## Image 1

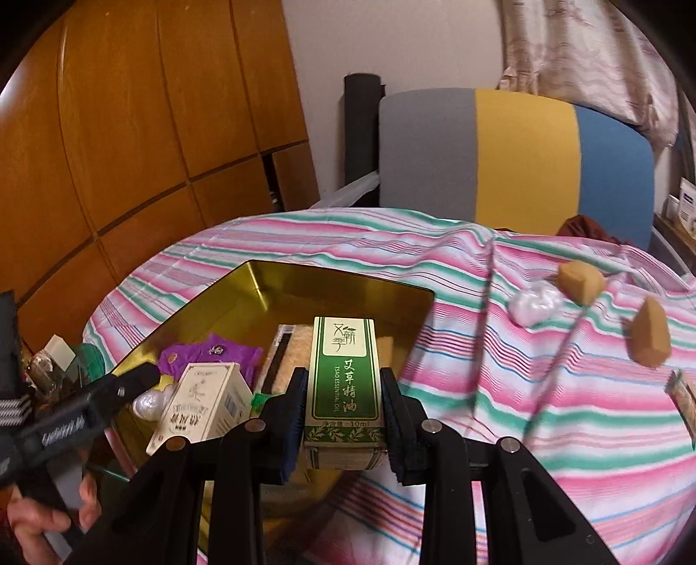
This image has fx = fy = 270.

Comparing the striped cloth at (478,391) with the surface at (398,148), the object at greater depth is the surface at (398,148).
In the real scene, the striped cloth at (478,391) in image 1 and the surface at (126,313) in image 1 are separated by 61 centimetres, point to point.
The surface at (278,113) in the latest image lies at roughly 101 centimetres from the camera.
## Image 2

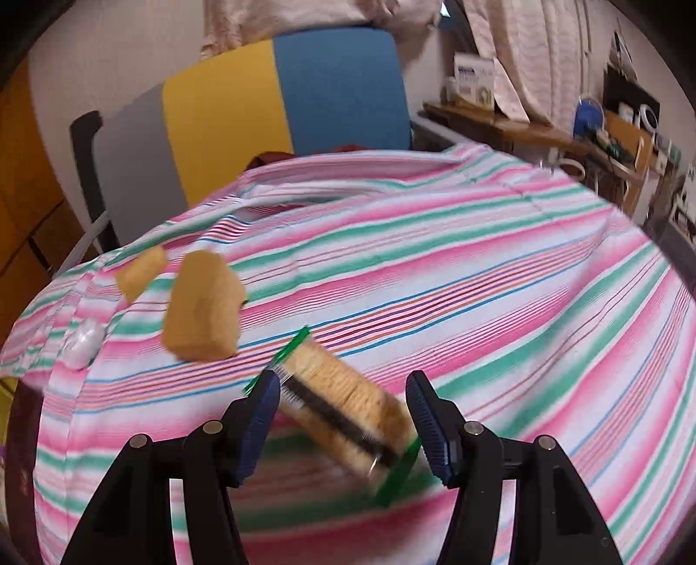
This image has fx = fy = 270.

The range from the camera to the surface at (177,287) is 18 centimetres.
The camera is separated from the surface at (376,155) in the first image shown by 98 centimetres.
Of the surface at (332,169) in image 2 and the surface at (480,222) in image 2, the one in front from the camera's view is the surface at (480,222) in image 2.
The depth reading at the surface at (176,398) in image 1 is 17 centimetres.
